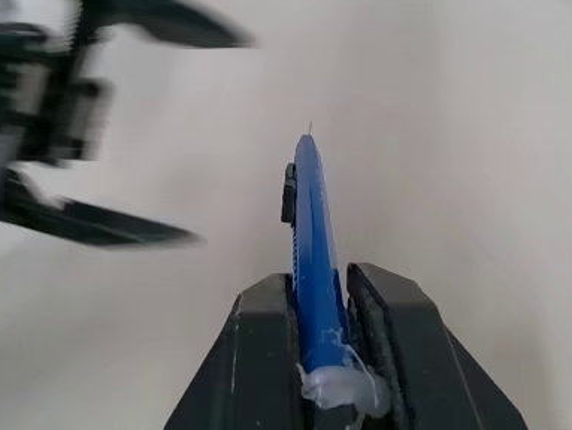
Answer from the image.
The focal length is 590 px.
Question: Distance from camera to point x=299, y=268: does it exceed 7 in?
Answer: Nope

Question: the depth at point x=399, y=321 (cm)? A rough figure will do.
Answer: Estimated at 7 cm.

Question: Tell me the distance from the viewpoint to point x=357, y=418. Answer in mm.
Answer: I'd say 63 mm.

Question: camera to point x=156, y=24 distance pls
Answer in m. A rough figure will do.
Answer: Maybe 0.23 m.

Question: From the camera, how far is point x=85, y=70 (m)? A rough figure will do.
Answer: Roughly 0.22 m.

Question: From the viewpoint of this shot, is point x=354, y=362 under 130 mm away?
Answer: Yep

